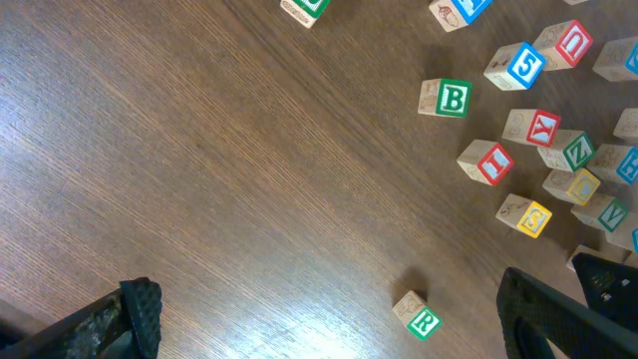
How far into the scene is the surface at <528, 111>, counting from the camera?
A. 30.3 centimetres
B. 14.2 centimetres
C. 139.2 centimetres
D. 65.0 centimetres
Answer: A
What's the distance from my viewpoint to the surface at <79, 274>?
A. 17.3 centimetres
B. 10.9 centimetres
C. 27.5 centimetres
Answer: C
At what distance from the camera does the surface at <25, 327> appear?
A. 12.9 centimetres
B. 6.0 centimetres
C. 27.6 centimetres
D. 59.2 centimetres
Answer: C
Depth reading at the surface at <370, 172>?
A. 176.7 centimetres
B. 30.8 centimetres
C. 55.1 centimetres
D. 98.7 centimetres
Answer: B
